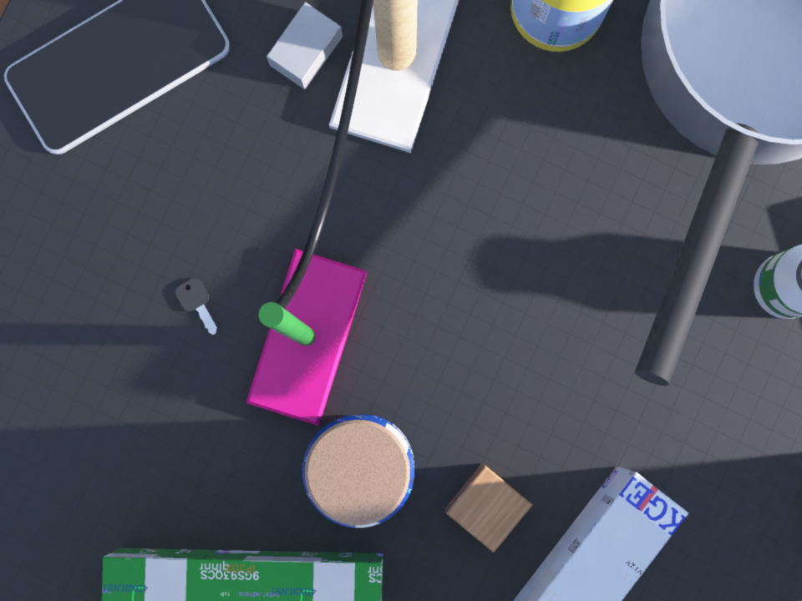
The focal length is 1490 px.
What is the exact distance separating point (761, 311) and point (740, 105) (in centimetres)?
14.2

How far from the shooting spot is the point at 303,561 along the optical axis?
3.115ft

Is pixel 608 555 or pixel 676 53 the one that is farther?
pixel 676 53

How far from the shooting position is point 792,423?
1.011m

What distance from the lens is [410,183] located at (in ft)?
3.358

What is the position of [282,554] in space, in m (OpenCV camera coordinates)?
(-0.078, 0.168, 0.985)

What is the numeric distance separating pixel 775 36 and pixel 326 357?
37.9 centimetres

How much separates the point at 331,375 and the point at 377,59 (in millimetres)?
217

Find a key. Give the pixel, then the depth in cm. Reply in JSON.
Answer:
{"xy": [196, 301], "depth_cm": 101.5}

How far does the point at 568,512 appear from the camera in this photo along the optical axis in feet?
3.306

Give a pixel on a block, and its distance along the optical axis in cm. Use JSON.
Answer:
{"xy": [305, 45], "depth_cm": 100.1}

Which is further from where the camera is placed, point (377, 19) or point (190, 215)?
point (190, 215)

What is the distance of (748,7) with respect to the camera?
1.026m

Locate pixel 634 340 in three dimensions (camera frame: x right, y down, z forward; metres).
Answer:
(0.159, 0.028, 1.015)

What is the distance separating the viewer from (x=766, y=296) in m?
0.989

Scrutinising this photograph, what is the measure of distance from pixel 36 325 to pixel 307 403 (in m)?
0.194

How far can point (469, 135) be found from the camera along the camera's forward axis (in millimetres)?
1025

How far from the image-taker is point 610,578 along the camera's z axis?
917 mm

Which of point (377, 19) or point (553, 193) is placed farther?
point (553, 193)
